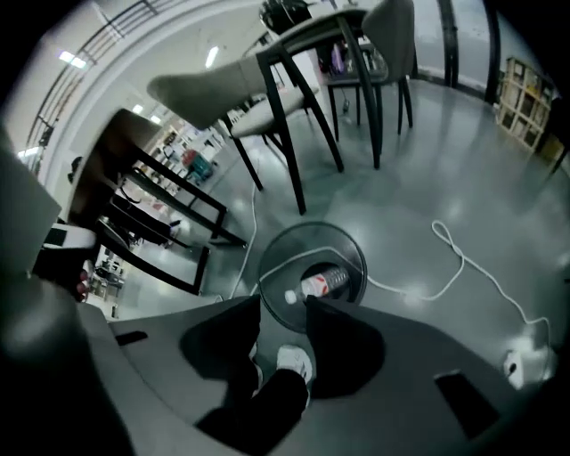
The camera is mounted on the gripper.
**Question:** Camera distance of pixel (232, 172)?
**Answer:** approximately 1378 mm

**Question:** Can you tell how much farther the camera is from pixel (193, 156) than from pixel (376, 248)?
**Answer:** approximately 1013 mm

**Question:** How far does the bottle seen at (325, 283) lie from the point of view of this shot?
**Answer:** approximately 383 mm

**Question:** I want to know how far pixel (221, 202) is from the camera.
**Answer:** approximately 1151 mm

